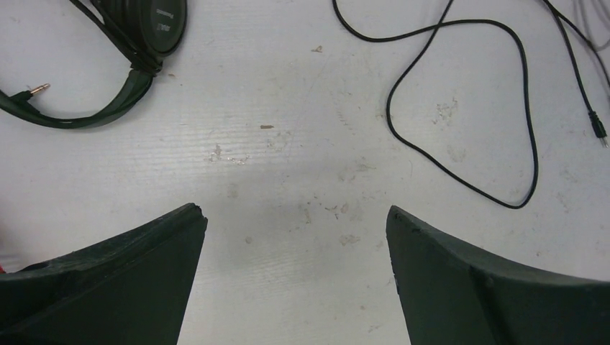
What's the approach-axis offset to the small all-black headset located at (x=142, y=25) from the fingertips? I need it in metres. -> 0.152
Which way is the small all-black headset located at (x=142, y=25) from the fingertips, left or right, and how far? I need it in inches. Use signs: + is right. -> -4.6
